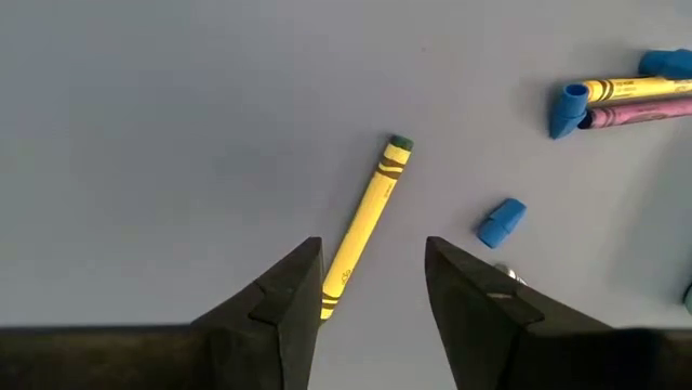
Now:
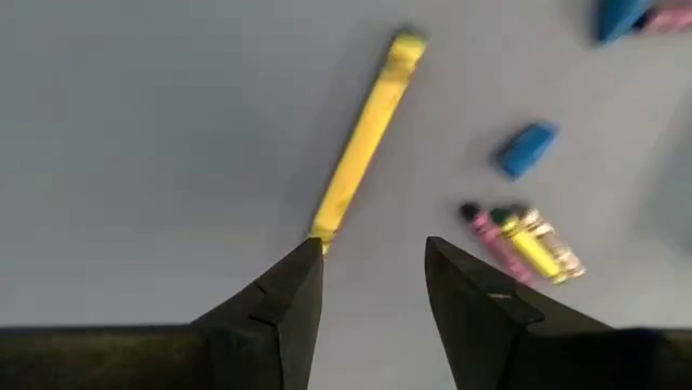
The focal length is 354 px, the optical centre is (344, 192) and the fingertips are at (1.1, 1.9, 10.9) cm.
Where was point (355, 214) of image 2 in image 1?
[357, 282]
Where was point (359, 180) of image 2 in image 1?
[361, 253]
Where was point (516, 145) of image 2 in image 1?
[491, 219]
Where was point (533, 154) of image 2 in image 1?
[506, 227]
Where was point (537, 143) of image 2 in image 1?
[510, 217]
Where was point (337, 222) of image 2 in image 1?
[341, 290]
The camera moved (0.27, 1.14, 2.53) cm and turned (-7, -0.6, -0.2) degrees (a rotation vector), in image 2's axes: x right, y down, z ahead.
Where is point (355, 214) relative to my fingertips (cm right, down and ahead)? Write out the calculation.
Match in image 1: (357, 282)
Lens distortion: small
With the camera's turn undone = (357, 282) rotated by (7, 0.6, 0.2) degrees = (360, 237)
Disparity in y = 237 - 214 = 23 px
Pixels from centre = 237 - 192 = 45 px
Depth = (focal length * move down - pixels from centre * move ahead) / disparity = (354 * 1.14 - 45 * 2.53) / 23 = (403.56 - 113.85) / 23 = 289.71 / 23 = 12.6 cm
Right of the camera = (x - centre x) * depth / focal length = (355 - 344) * 12.6 / 354 = 0.4 cm
Down from the camera = (y - centre y) * depth / focal length = (214 - 192) * 12.6 / 354 = 0.8 cm
Offset = (right, down, depth) - fingertips = (0.4, 0.8, 12.6) - (1.1, 1.9, 10.9) = (-0.7, -1.1, 1.7) cm
Between the fingers? no
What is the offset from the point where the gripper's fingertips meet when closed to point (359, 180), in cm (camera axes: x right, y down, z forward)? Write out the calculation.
Match in image 1: (361, 253)
Lens distortion: small
With the camera's turn undone = (361, 253) rotated by (7, 0.6, 0.2) degrees = (364, 209)
Disparity in y = 209 - 180 = 29 px
Pixels from centre = 209 - 192 = 17 px
Depth = (focal length * move down - pixels from centre * move ahead) / disparity = (354 * 1.14 - 17 * 2.53) / 29 = (403.56 - 43.01) / 29 = 360.55 / 29 = 12.4 cm
Right of the camera = (x - centre x) * depth / focal length = (359 - 344) * 12.4 / 354 = 0.5 cm
Down from the camera = (y - centre y) * depth / focal length = (180 - 192) * 12.4 / 354 = -0.4 cm
Offset = (right, down, depth) - fingertips = (0.5, -0.4, 12.4) - (1.1, 1.9, 10.9) = (-0.6, -2.3, 1.5) cm
Between the fingers? no
